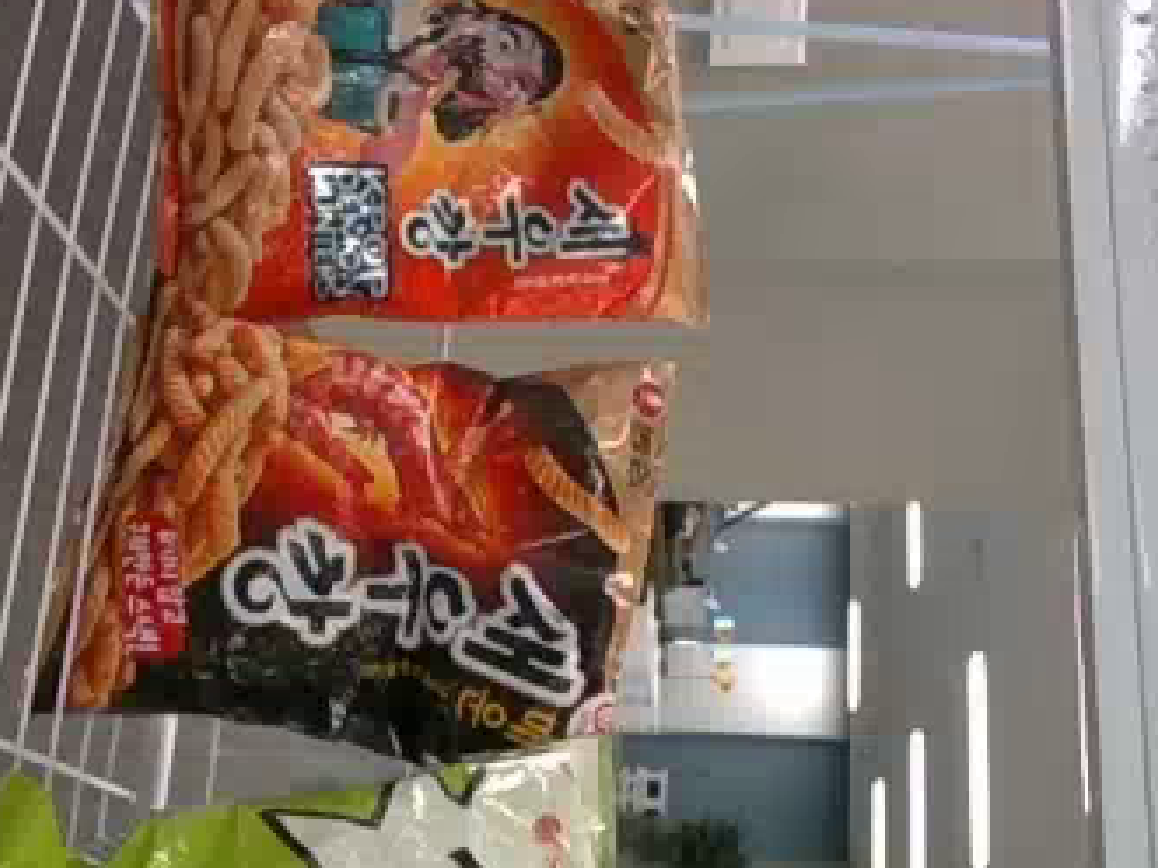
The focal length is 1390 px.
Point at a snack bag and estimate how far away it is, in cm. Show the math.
Location: (418, 131)
Edges: (164, 94), (675, 98)
Span in pixels = √((675 − 164)² + (98 − 94)²) = 511 px
Real span ≈ 19.3 cm
Depth = focal length × real span ÷ span in pixels = 1390 × 19.3 ÷ 511 = 52.5 cm
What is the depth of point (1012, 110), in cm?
170.5
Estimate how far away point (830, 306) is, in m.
1.748
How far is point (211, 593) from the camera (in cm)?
46.2
